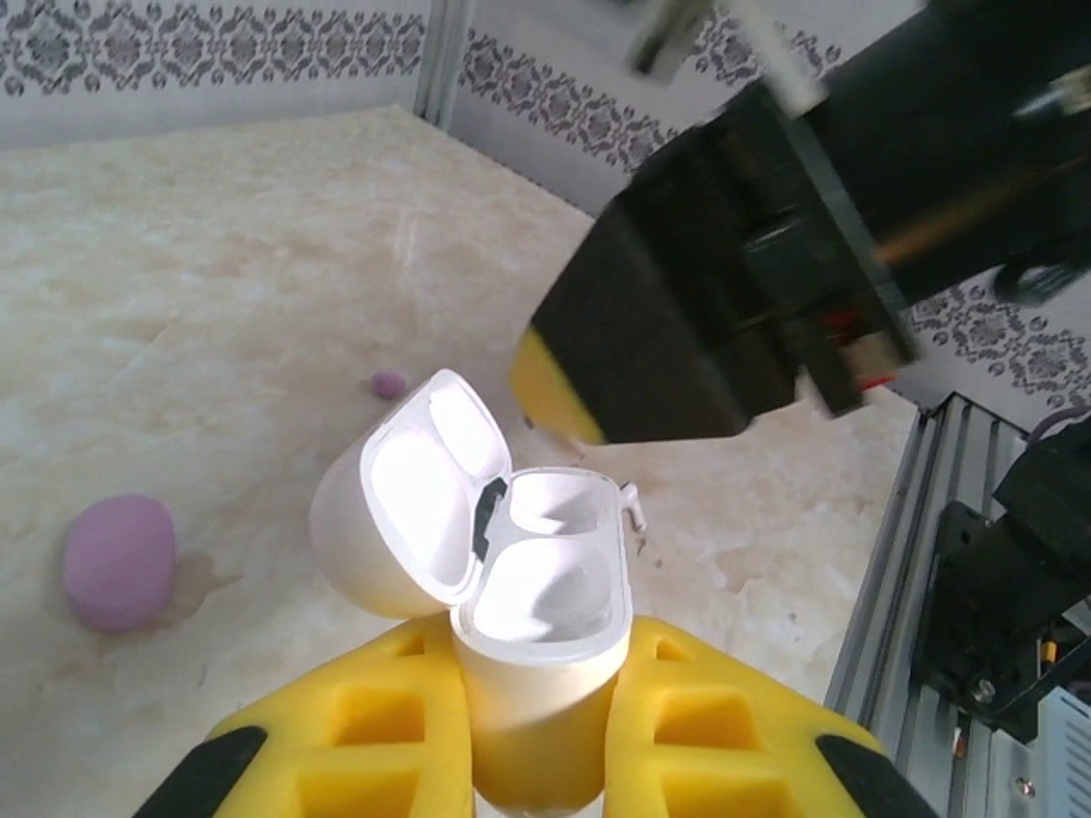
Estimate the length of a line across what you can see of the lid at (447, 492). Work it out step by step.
Physical size ≈ 2.0 cm
Endpoints: (386, 420), (485, 537)
Apparent size = √((485 − 386)² + (537 − 420)²) = 153 px
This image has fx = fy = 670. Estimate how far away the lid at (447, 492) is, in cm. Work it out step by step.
Distance from the camera = focal length × physical size / apparent size = 670 × 2.0 / 153 = 8.8 cm
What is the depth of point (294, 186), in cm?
61.9
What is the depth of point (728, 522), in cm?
44.8
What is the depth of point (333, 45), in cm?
74.1
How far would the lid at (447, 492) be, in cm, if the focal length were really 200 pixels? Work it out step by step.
Distance from the camera = focal length × physical size / apparent size = 200 × 2.0 / 153 = 2.6 cm
